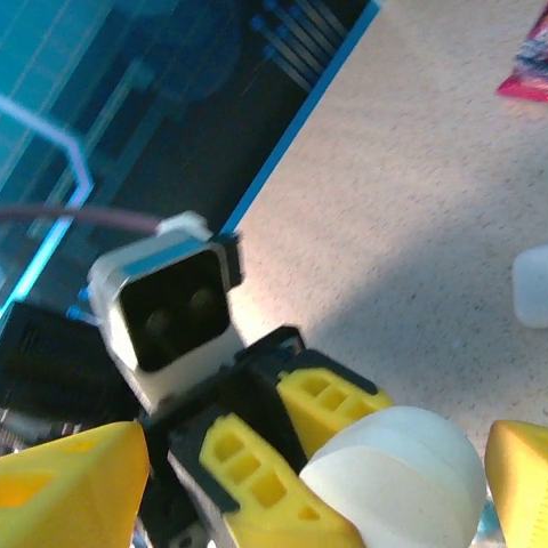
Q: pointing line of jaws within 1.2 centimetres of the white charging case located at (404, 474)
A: no
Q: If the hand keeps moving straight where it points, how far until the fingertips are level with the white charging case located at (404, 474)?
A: 0.3 inches
